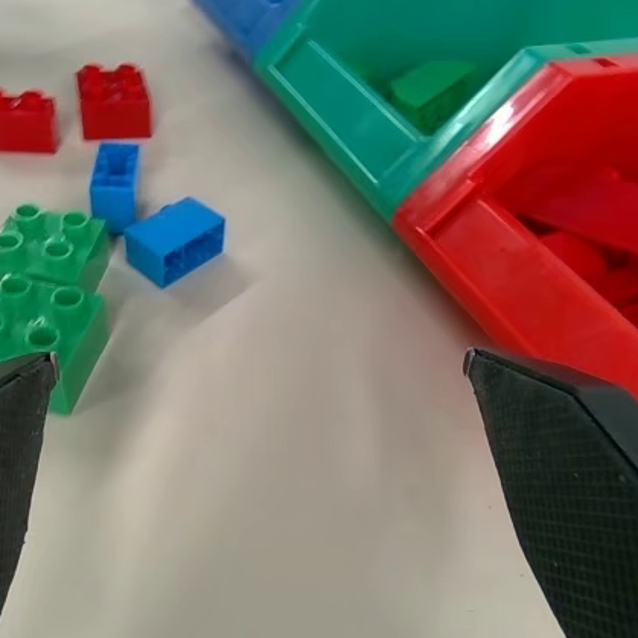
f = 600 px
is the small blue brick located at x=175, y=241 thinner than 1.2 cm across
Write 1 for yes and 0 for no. 0
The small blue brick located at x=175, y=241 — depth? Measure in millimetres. 215 mm
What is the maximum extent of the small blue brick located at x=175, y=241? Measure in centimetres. 3.7 cm
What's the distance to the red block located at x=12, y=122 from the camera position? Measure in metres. 0.252 m
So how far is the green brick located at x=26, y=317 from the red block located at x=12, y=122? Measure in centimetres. 11.9 cm
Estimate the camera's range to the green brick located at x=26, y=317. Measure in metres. 0.173 m
